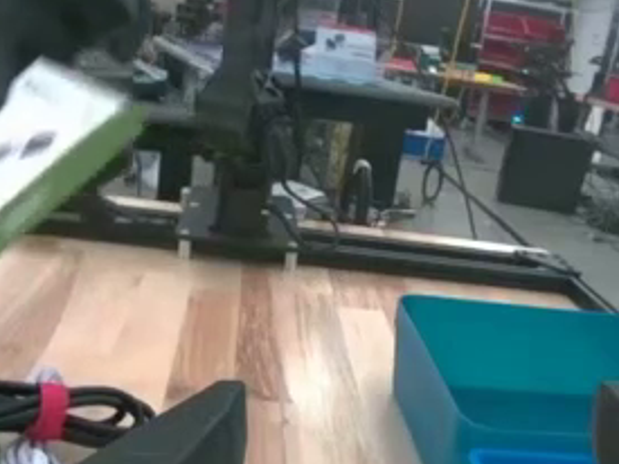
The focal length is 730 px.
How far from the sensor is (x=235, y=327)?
0.592 meters

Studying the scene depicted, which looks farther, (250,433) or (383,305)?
(383,305)

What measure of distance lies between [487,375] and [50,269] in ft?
1.262

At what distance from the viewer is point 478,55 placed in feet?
12.410

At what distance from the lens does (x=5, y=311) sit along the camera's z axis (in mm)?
562

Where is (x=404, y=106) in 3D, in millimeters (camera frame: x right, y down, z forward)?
(173, -224, 1334)

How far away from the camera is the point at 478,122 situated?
151.71 inches

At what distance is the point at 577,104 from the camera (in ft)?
12.631

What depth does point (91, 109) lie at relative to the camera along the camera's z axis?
31.2 cm

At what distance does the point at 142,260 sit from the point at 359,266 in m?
0.222

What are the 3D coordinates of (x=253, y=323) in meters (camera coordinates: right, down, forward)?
(-0.046, 0.076, 0.606)

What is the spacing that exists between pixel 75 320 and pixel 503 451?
0.347m

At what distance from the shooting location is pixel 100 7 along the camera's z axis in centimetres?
41.4

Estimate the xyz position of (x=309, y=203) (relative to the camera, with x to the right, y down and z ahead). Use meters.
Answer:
(0.001, -0.030, 0.831)

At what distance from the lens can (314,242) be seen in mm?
781

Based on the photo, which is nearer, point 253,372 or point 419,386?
point 419,386

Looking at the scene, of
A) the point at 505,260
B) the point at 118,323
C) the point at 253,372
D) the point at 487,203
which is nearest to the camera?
the point at 253,372

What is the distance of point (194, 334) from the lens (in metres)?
0.568

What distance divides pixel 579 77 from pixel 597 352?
361.7cm

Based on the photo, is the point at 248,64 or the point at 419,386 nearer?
the point at 419,386

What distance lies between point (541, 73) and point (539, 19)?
0.270m

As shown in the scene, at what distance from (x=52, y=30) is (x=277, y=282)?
353 mm

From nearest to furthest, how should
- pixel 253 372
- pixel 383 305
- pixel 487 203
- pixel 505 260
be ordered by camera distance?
pixel 253 372
pixel 383 305
pixel 505 260
pixel 487 203
